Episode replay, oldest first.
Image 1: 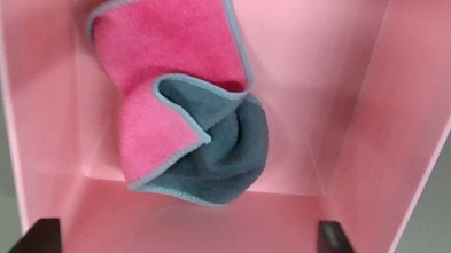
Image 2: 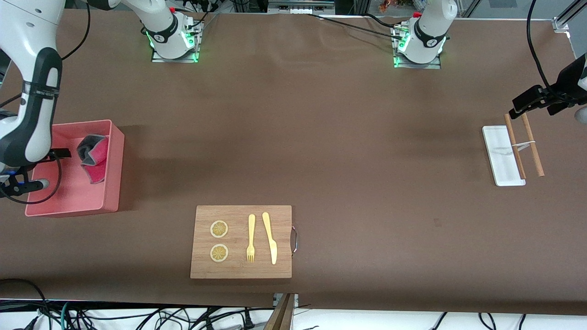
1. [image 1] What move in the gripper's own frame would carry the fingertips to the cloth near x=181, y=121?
1.7 centimeters to the left, then 0.6 centimeters up, then 15.3 centimeters forward.
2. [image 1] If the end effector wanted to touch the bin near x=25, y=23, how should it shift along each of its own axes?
9.4 centimeters to the left, then 7.6 centimeters up, then 8.4 centimeters forward.
